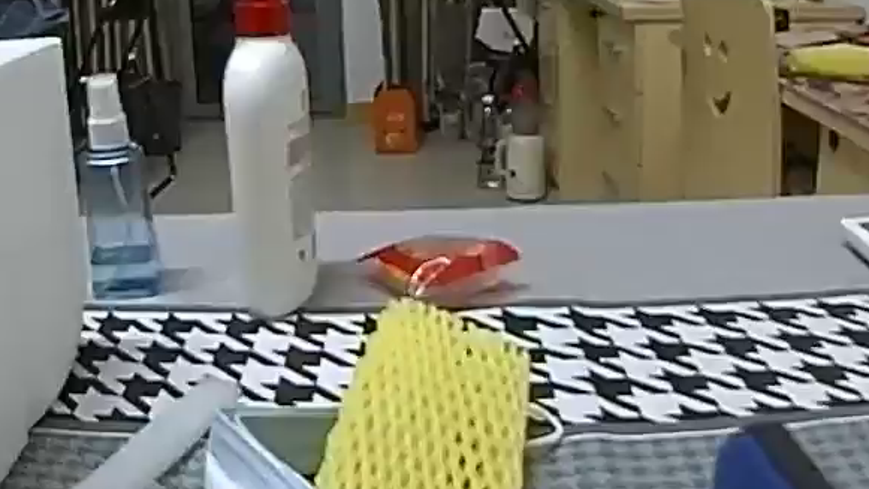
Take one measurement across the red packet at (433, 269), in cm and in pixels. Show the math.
True span ~ 7.8 cm
Edge pixels: (368, 268), (504, 272)
Apparent span = sqrt((504 - 368)**2 + (272 - 268)**2) = 136 px
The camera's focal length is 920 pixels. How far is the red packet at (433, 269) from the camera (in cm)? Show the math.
Distance = focal length * true span / apparent span = 920 * 7.8 / 136 = 52.8 cm
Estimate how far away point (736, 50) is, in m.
1.156
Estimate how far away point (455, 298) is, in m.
0.491
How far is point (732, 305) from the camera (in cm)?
46.7
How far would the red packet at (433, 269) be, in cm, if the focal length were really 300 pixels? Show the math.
Distance = focal length * true span / apparent span = 300 * 7.8 / 136 = 17.2 cm
